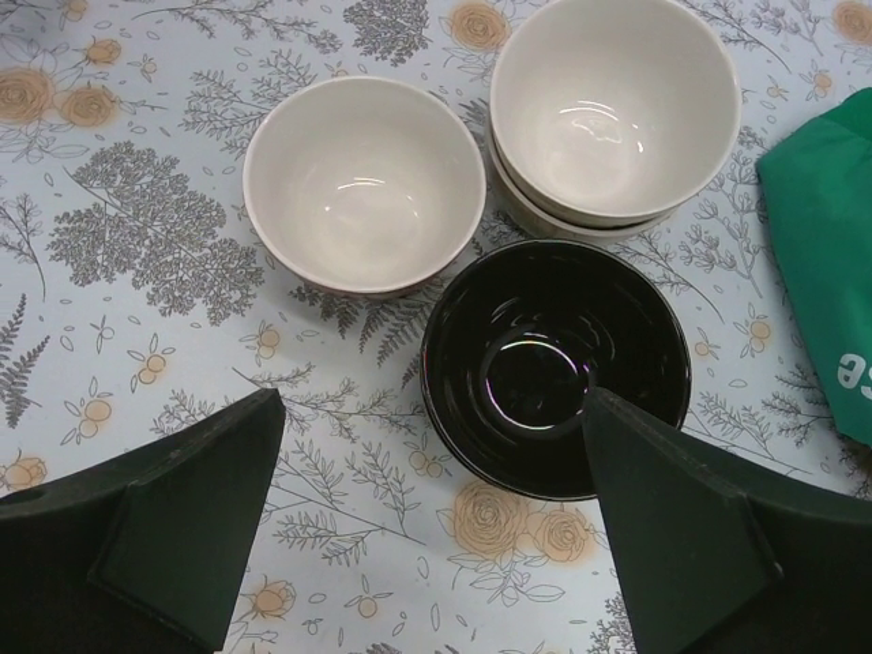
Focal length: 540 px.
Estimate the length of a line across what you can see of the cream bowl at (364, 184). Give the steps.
Physical size ≈ 11.4 cm
Edges: (244, 185), (485, 185)
Size in the image = 485 − 244 = 241 px
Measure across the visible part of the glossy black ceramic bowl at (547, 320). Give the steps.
Physical size ≈ 11.3 cm
Edges: (448, 446), (652, 284)
Size in the image = √((652 − 448)² + (446 − 284)²) = 260 px
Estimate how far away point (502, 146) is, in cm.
24.4
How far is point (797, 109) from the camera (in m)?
0.370
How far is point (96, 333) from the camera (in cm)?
28.5
